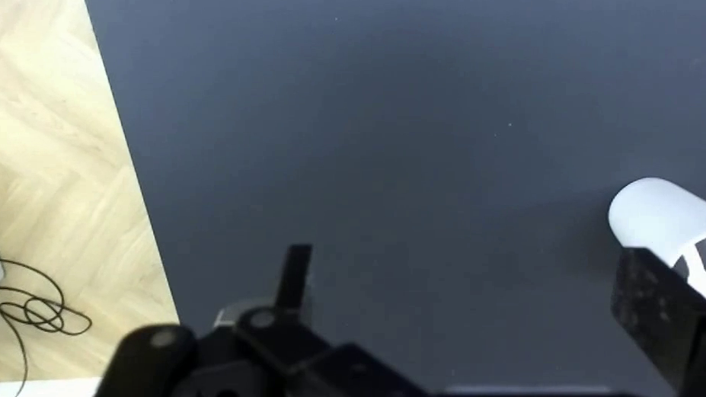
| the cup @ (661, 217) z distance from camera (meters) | 0.445 |
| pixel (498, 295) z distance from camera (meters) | 0.573 |
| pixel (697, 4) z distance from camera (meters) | 0.461 |
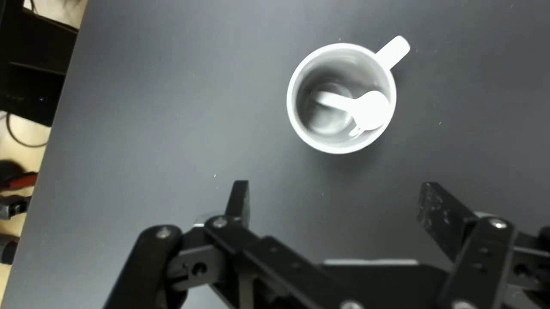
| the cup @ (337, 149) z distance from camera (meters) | 0.254 |
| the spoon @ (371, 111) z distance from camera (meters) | 0.257 |
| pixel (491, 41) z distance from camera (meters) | 0.357 |
